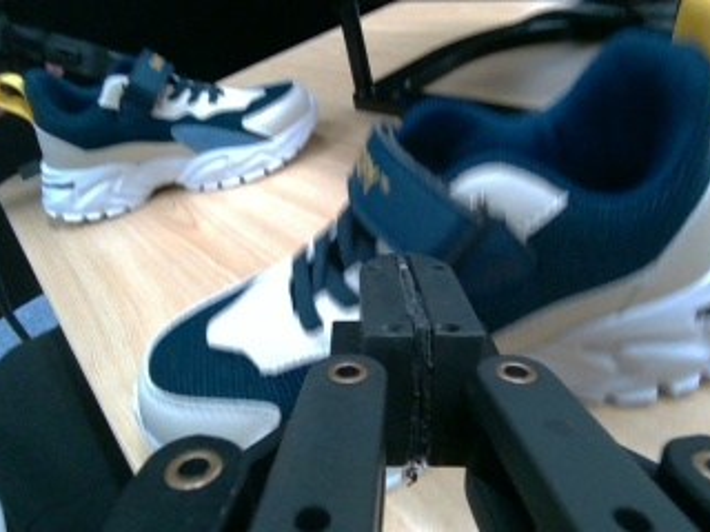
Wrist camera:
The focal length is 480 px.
Q: depth check: point (169, 74) vs point (185, 329), which is farther
A: Point (169, 74)
Q: camera to point (520, 23) distance pls
I need it in centimeters.
A: 46.0 cm
Q: between point (145, 238) and point (189, 49) which is further from camera
A: Point (189, 49)
Q: Estimate depth: point (118, 302). I need it in centimeters.
A: 28.2 cm
Q: distance from camera to point (686, 34), in centimeters?
A: 13.5 cm
